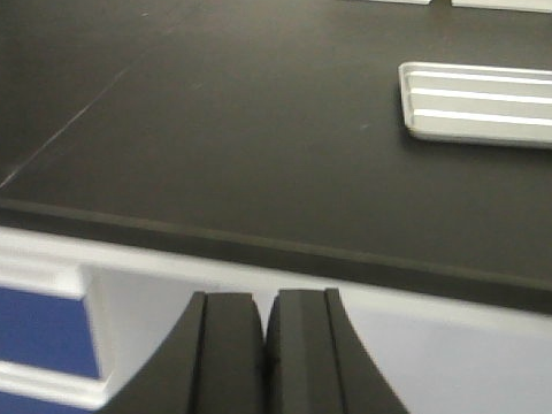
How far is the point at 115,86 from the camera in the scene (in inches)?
21.26

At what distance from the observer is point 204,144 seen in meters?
0.46

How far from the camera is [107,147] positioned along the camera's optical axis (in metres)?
0.45

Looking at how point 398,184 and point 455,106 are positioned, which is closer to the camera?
point 398,184

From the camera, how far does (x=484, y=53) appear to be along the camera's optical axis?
0.63m

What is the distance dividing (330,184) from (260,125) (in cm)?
10.2

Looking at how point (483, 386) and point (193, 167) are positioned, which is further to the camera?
point (483, 386)

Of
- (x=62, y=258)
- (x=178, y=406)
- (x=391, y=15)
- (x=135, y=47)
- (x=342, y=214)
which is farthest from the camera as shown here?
(x=391, y=15)

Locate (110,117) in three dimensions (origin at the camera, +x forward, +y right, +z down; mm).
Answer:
(489, -143, -78)

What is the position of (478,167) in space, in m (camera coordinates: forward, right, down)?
(0.437, 0.155, -0.030)

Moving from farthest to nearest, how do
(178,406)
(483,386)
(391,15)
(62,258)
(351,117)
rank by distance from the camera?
1. (483,386)
2. (391,15)
3. (351,117)
4. (62,258)
5. (178,406)

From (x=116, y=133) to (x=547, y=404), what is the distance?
3.273 feet

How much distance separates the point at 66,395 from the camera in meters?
0.55

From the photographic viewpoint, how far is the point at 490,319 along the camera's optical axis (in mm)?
367

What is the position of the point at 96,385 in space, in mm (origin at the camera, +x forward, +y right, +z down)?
(544, -171, 169)

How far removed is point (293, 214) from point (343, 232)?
37mm

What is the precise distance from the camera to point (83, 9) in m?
0.72

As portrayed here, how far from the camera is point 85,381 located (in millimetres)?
540

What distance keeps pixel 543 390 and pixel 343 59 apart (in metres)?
0.81

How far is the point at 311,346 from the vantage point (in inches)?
3.97

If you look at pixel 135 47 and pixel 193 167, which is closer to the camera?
pixel 193 167

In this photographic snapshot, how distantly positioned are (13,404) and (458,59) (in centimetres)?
60.0

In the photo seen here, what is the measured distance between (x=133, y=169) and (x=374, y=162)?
185 millimetres
